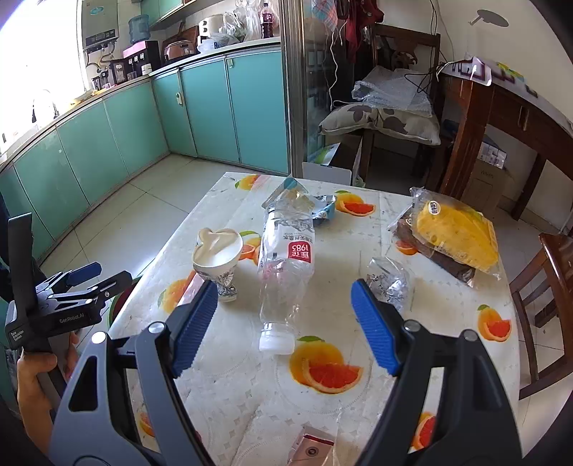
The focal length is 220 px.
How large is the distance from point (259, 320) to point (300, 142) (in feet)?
2.19

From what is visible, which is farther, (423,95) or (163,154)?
(163,154)

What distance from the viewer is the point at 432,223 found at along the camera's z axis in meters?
0.22

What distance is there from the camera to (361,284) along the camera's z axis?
10.5cm

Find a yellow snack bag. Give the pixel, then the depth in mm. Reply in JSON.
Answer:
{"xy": [455, 233], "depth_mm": 201}

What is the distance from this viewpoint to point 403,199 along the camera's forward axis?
0.34 metres

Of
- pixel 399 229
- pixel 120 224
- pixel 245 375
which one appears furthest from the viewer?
pixel 120 224

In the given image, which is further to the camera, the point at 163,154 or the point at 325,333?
the point at 163,154

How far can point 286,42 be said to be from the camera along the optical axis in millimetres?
512

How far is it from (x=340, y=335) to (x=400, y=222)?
16.5 centimetres

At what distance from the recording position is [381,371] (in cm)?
16.3

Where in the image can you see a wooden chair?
(552,286)

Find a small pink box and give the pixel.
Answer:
(311, 445)

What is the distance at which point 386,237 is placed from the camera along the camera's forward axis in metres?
0.29

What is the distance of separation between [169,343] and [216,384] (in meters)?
0.15

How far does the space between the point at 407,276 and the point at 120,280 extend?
289 millimetres

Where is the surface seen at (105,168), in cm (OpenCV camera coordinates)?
(-131.7, -41.2, 117.8)

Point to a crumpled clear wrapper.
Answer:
(388,280)

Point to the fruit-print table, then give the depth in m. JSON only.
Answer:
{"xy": [250, 376], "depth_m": 0.172}

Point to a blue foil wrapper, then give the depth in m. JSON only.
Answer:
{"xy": [324, 210], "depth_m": 0.307}

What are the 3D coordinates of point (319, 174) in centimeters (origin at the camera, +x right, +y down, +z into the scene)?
(11.4, -16.4, 70.7)

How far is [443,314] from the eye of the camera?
193mm

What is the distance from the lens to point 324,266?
26.1 centimetres
